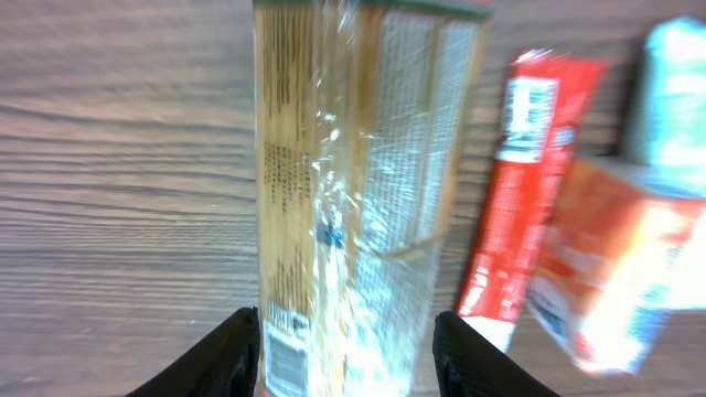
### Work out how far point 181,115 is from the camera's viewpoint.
roughly 15.0 cm

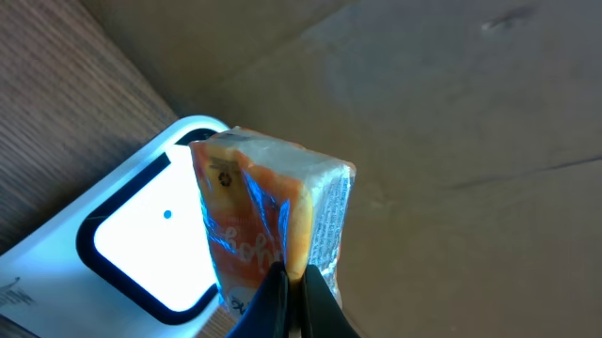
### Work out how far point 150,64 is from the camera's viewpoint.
roughly 22.6 cm

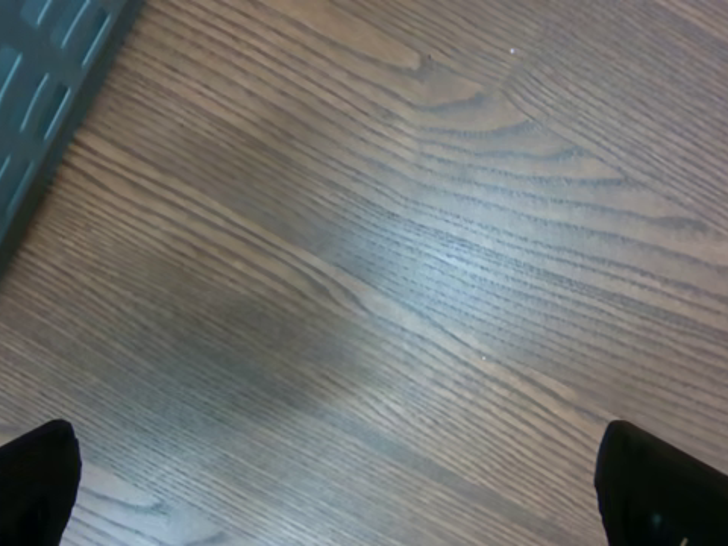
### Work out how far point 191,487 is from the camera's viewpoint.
roughly 26.9 cm

